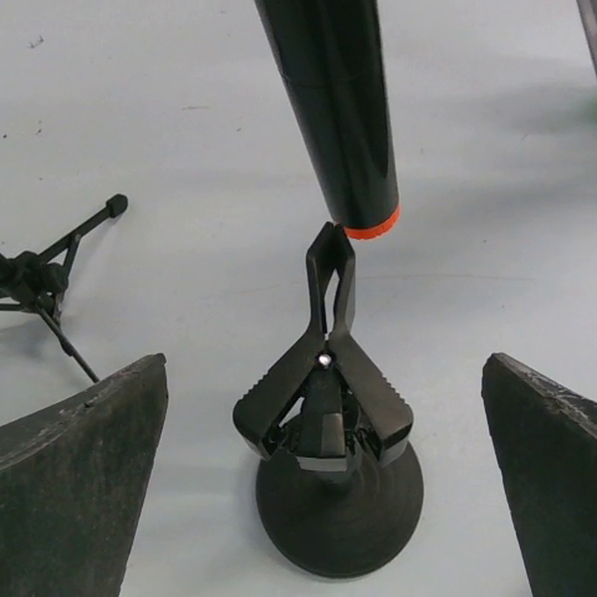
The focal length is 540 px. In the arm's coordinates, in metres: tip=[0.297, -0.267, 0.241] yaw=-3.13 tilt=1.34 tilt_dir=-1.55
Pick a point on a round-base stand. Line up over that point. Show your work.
Round-base stand: at (336, 417)
Going straight down, the gripper lands at: (326, 380)
Offset right in the picture: about 0.003 m
Offset up in the picture: about -0.011 m
Picture right, in the arm's axes = (cos(yaw), sin(yaw)) = (cos(-3.13), sin(-3.13)) = (-1.000, -0.012)
Picture up, in the arm's axes = (-sin(yaw), cos(yaw)) = (0.012, -1.000)
Move = offset right * picture right + offset up * picture up = 0.003 * (-1.000, -0.012) + (-0.011) * (0.012, -1.000) = (-0.003, 0.011) m
Target = tip + move = (0.297, -0.267) + (-0.003, 0.011) = (0.294, -0.256) m
Distance to move = sqrt((-0.003)^2 + 0.011^2) = 0.011 m
Lined up before moving (within 0.02 m)? 0.011 < 0.02, so yes
